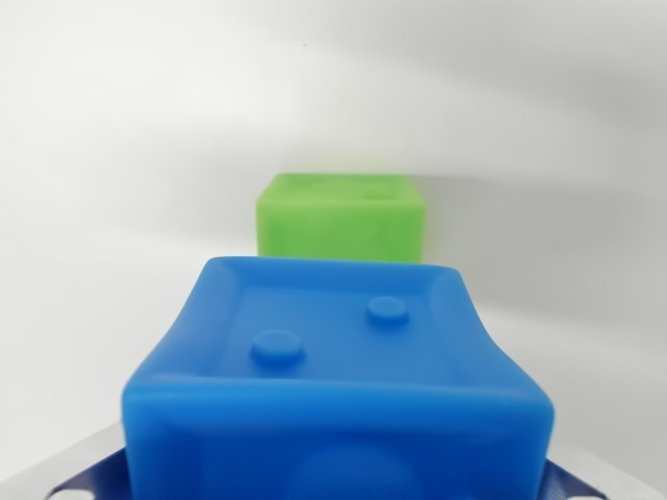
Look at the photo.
Comparing how far point <30, 270> and point <336, 428> are from the camera, the nearer is point <336, 428>.
Comparing how far point <501, 344> and point <364, 72> are from the camera, the nearer is point <364, 72>.
Comparing how far point <110, 407> and point <437, 99> are from the camera, the nearer is point <437, 99>.
